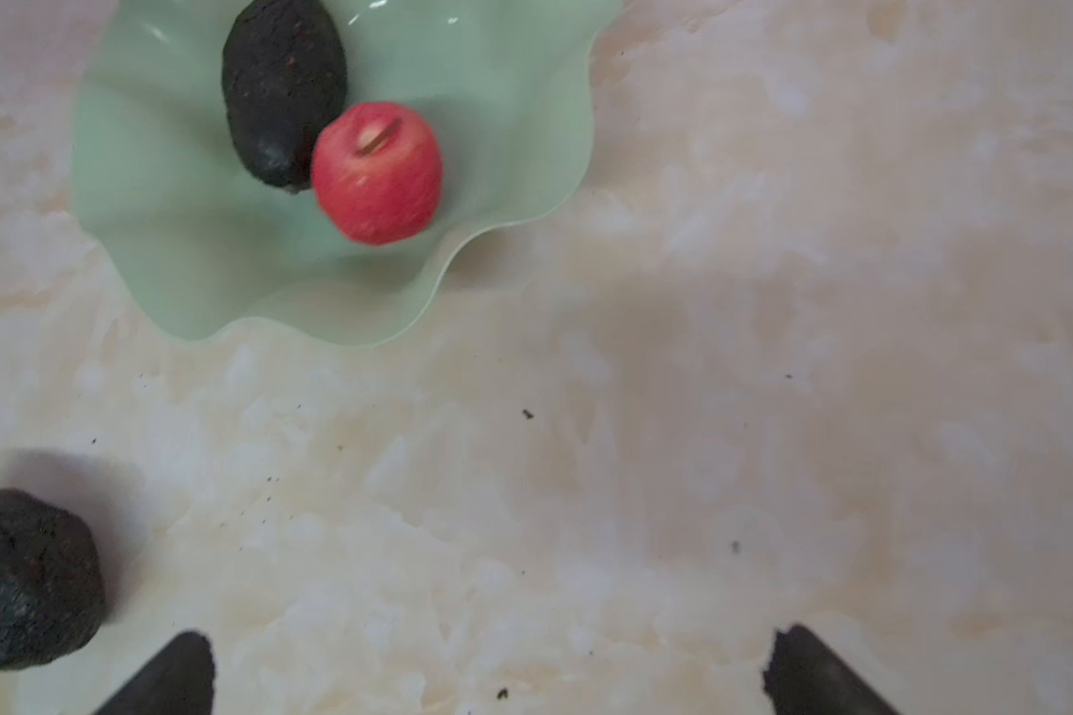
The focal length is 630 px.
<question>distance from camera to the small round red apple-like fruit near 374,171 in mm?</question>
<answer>237</answer>
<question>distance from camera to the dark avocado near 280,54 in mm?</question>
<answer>267</answer>
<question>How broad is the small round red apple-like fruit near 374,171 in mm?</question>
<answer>50</answer>
